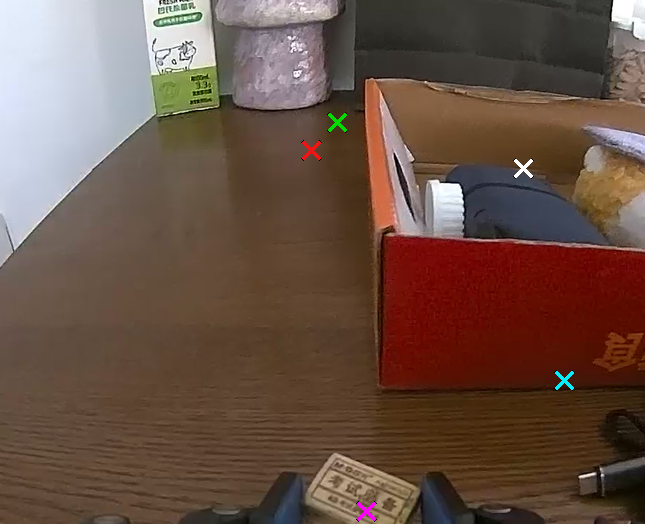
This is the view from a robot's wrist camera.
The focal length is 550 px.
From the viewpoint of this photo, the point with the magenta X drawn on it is 0.146m away.
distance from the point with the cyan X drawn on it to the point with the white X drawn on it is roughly 0.227m
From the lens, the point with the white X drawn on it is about 0.388m away.
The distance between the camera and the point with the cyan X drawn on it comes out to 0.202m.
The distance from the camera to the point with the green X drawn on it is 0.513m.
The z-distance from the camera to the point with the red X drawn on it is 0.453m.
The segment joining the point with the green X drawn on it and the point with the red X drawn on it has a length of 0.075m.
